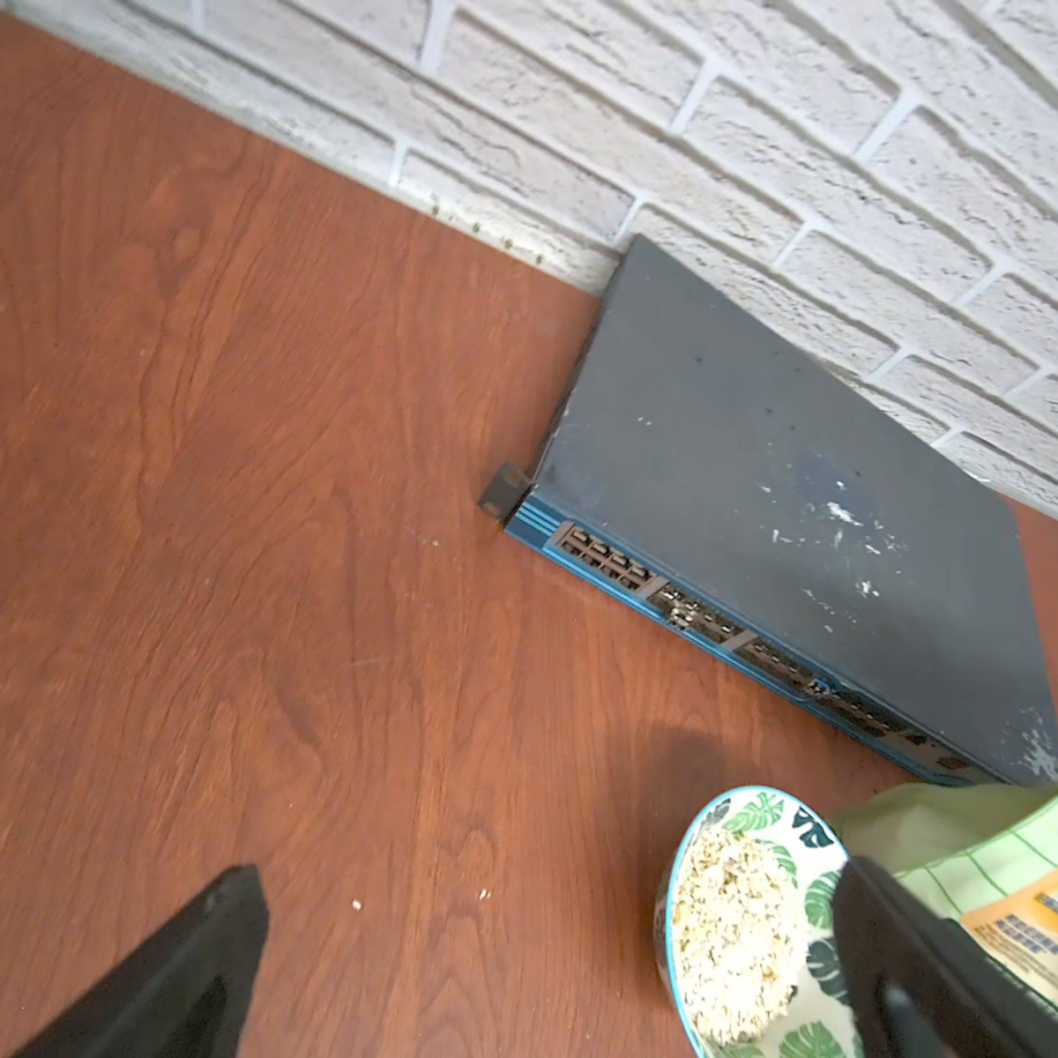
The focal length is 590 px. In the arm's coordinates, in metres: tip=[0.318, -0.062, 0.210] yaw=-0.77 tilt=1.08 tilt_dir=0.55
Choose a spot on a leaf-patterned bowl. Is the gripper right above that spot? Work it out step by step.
Leaf-patterned bowl: pixel (763, 813)
Spot straight below the gripper: (358, 919)
Error right in the picture ≈ 0.185 m
Error up in the picture ≈ 0.044 m
Picture right, in the arm's axes = (cos(yaw), sin(yaw)) = (cos(-0.77), sin(-0.77)) = (0.718, -0.696)
Picture up, in the arm's axes = (-sin(yaw), cos(yaw)) = (0.696, 0.718)
Move = error right × picture right + error up × picture up = 0.185 × (0.718, -0.696) + 0.044 × (0.696, 0.718) = (0.163, -0.097) m
New position = tip + move = (0.318, -0.062) + (0.163, -0.097) = (0.481, -0.159) m
Distance to move = √(0.163² + (-0.097)²) = 0.190 m
Lined up (within 0.02 m)? 0.190 ≥ 0.02, so no
